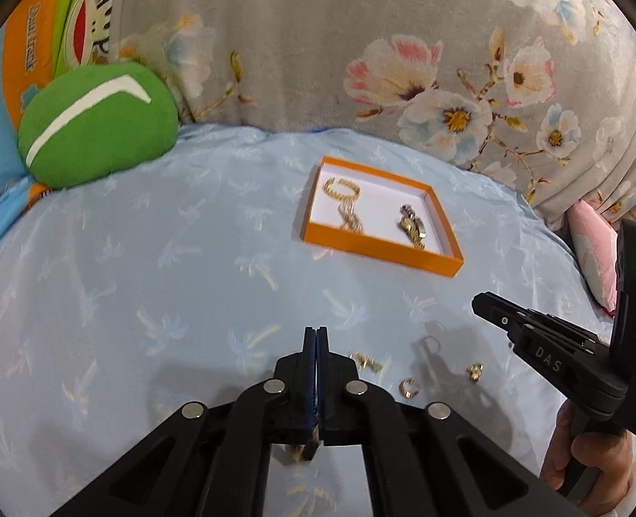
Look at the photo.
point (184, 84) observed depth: 0.412 metres
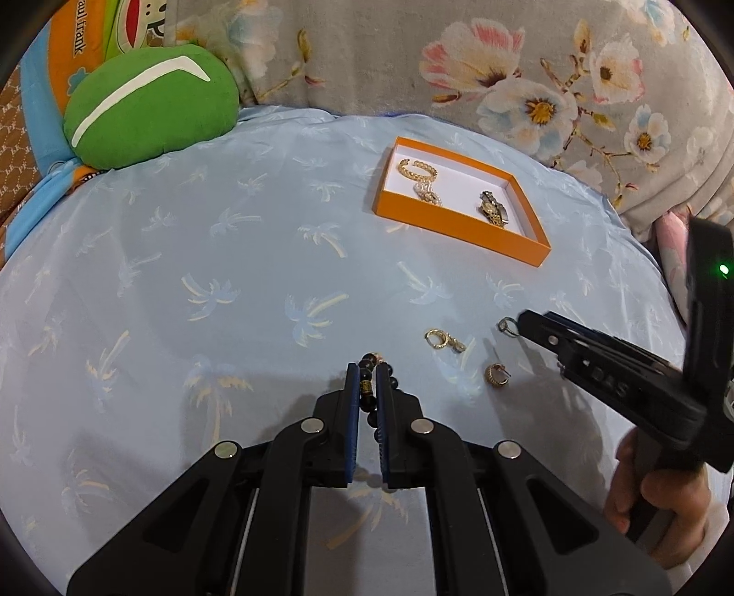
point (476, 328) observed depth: 0.207 metres
